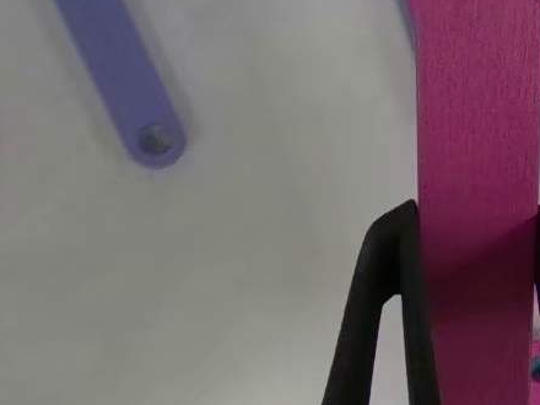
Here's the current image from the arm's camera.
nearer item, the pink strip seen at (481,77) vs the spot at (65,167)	the pink strip seen at (481,77)
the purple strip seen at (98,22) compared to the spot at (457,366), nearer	the spot at (457,366)
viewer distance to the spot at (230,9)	25.9 cm
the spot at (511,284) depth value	12.3 cm
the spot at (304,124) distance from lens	25.8 cm
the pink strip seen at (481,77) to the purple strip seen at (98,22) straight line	16.2 cm
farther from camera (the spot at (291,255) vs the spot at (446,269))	the spot at (291,255)
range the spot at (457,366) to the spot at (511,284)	1.7 cm
